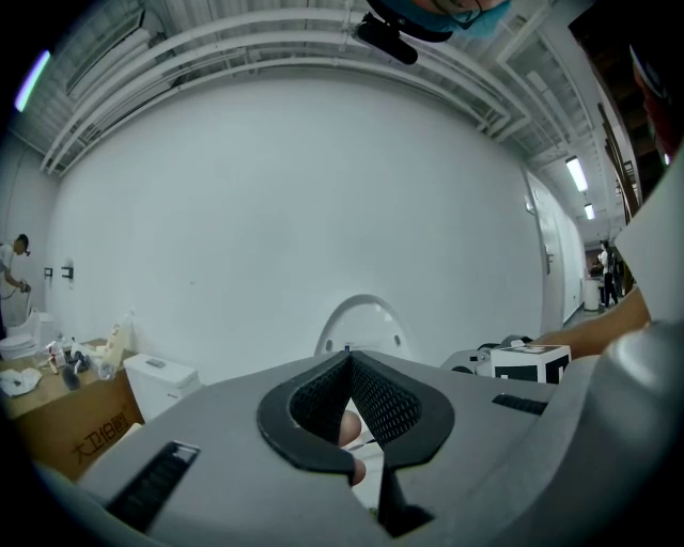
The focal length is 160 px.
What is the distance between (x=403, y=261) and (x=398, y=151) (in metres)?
0.62

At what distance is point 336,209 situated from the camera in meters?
0.66

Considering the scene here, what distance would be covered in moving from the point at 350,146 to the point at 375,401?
94.8cm

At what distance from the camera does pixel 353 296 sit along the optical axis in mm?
589

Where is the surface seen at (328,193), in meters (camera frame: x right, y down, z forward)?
(-0.057, -0.344, 0.660)

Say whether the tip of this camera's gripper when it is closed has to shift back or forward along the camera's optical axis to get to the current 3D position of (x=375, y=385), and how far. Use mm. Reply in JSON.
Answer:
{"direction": "back", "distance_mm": 32}

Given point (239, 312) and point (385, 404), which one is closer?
point (385, 404)

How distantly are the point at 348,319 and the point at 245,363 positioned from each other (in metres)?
0.47

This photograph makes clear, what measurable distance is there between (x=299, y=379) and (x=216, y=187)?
885 millimetres

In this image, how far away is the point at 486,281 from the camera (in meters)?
0.77

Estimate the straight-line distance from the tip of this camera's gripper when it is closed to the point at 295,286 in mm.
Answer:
535

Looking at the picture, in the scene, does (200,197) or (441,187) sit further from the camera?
(441,187)

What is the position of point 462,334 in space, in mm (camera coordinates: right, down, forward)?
(642, 332, 716)

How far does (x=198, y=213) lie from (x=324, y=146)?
0.68m

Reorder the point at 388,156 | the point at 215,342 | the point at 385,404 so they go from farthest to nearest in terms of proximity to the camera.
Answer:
the point at 388,156 > the point at 215,342 > the point at 385,404

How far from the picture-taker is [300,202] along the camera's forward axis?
639 millimetres

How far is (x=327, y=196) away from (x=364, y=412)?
28.23 inches

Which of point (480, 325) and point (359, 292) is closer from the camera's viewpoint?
point (359, 292)

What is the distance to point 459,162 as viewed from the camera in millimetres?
818

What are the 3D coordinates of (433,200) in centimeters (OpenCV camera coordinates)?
(48.3, -38.3, 74.6)

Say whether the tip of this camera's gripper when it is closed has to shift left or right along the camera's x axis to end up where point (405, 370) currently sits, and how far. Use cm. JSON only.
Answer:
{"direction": "right", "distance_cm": 2.7}

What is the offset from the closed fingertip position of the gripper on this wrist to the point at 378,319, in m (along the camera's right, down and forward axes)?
(0.134, 0.128, 0.488)

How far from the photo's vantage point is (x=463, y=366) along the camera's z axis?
0.599ft

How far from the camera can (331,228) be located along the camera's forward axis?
650 mm

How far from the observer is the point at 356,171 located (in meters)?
0.69

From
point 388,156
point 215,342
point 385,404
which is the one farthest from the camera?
point 388,156

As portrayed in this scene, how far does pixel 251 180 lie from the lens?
615 millimetres
